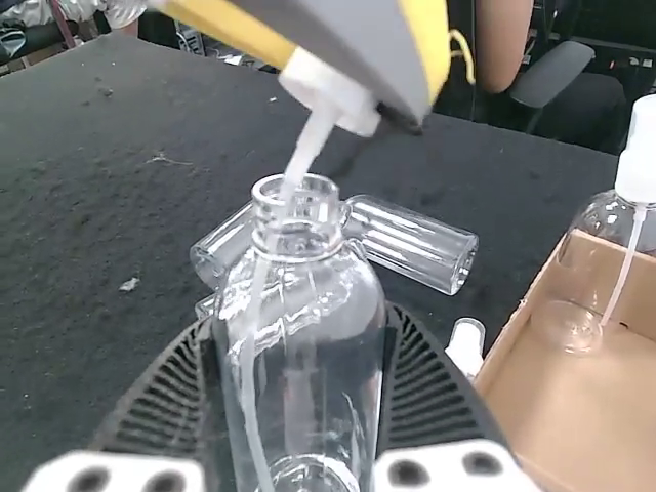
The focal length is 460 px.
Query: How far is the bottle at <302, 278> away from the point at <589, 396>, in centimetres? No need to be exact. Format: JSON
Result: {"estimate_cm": 20}
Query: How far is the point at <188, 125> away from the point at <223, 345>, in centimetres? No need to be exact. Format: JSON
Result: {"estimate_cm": 38}
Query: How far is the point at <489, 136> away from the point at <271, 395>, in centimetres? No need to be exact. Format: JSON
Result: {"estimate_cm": 36}
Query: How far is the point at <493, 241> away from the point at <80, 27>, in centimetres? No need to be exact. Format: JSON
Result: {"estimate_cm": 167}
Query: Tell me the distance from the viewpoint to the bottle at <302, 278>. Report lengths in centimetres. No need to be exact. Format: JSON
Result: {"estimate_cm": 11}
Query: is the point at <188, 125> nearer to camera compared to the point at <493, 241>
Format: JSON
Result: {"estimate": false}
